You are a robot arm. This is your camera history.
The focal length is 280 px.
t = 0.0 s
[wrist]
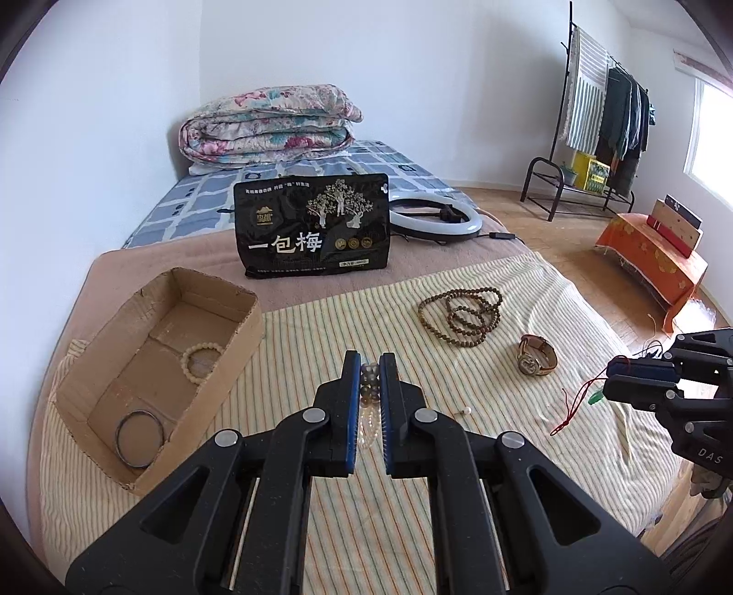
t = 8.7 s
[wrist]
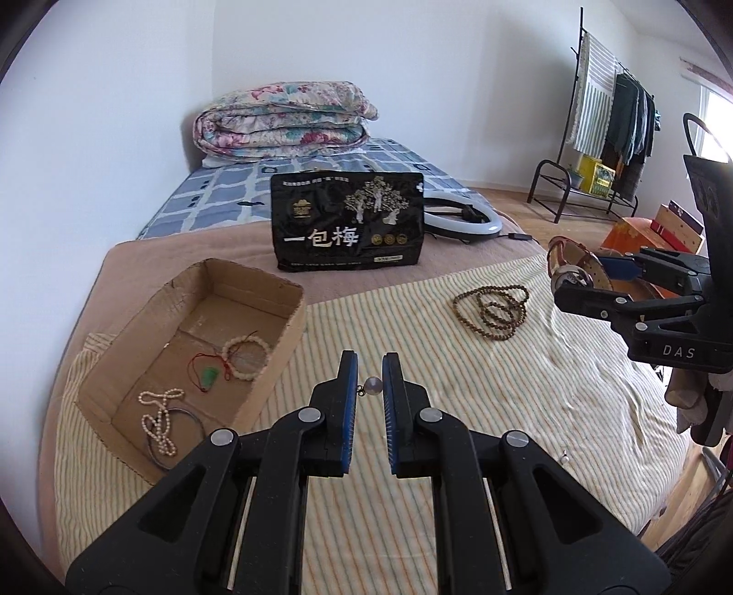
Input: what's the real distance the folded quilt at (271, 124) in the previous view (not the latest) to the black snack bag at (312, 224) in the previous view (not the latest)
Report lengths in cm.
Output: 80.4
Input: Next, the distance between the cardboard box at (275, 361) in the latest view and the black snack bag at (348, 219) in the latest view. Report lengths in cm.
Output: 24.9
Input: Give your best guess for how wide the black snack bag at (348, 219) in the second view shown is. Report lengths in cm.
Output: 15.2
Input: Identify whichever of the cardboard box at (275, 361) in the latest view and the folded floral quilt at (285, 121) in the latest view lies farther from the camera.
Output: folded floral quilt
